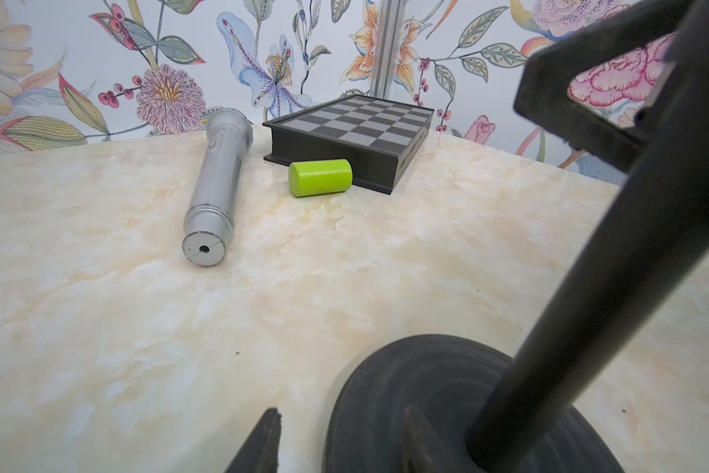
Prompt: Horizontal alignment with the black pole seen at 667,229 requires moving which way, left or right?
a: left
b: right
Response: b

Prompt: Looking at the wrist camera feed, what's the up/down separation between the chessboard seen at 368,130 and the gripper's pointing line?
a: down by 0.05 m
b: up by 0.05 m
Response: b

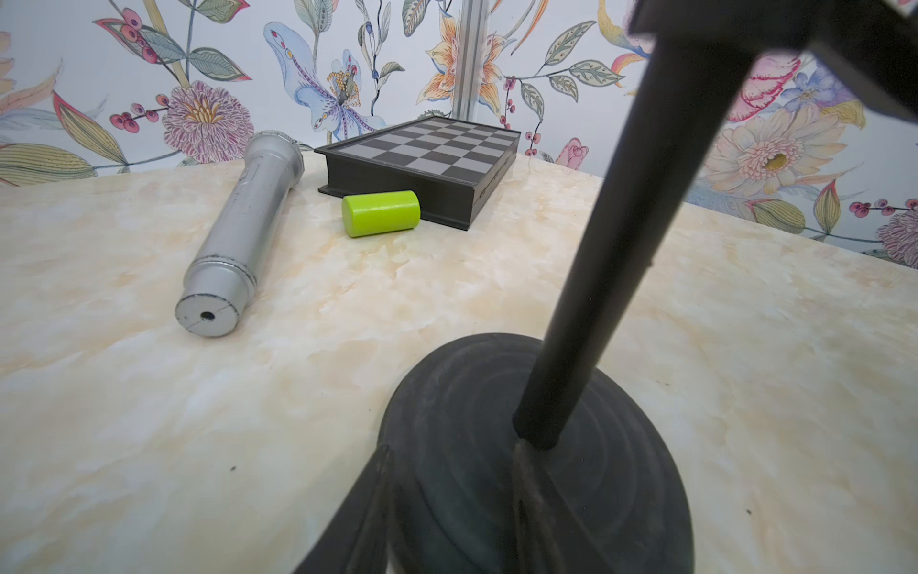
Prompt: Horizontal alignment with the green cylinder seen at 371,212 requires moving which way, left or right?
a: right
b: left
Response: b

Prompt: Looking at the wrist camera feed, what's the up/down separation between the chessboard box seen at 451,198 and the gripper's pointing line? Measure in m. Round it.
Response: up by 0.02 m

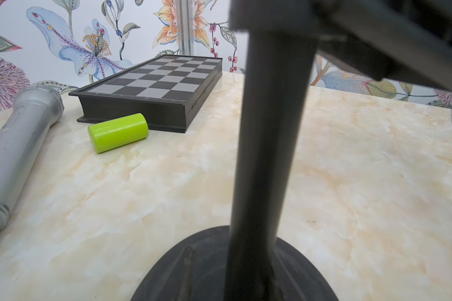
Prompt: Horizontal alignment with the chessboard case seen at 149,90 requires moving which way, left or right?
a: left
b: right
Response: a

